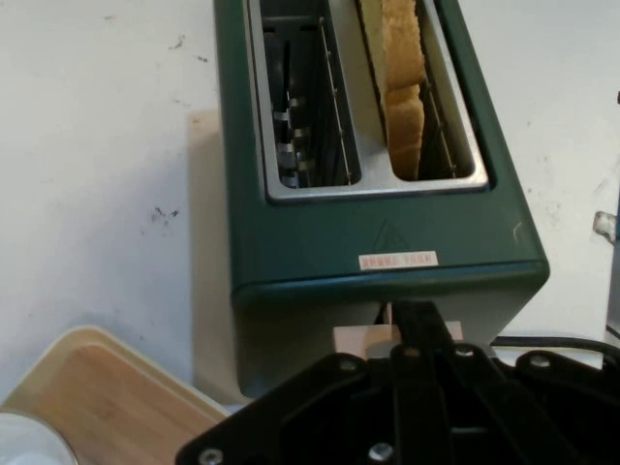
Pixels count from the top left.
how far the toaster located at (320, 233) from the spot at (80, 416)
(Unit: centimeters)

Estimated: 21.3 cm.

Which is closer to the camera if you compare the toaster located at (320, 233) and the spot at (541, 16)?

I'd say the toaster located at (320, 233).

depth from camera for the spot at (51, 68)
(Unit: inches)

Estimated at 19.4 in.

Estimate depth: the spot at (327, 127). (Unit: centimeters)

That's 31.3 cm.

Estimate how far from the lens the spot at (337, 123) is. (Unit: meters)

Around 0.278 m.

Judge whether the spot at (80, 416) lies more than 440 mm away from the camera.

No

